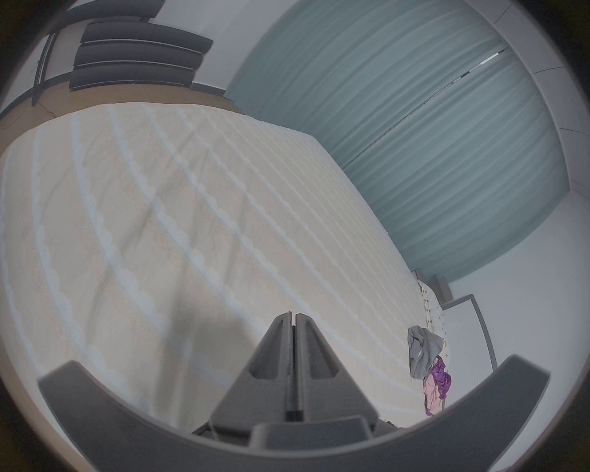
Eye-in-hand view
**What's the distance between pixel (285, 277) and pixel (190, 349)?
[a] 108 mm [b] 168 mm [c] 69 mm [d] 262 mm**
b

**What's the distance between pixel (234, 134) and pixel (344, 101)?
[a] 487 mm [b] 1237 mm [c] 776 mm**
b

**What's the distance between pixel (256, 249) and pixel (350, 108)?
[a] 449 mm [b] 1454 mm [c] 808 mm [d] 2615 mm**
b

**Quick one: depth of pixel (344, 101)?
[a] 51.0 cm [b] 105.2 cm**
b

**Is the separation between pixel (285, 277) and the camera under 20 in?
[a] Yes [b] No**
a

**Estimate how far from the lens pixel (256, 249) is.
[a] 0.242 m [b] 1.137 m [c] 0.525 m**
a

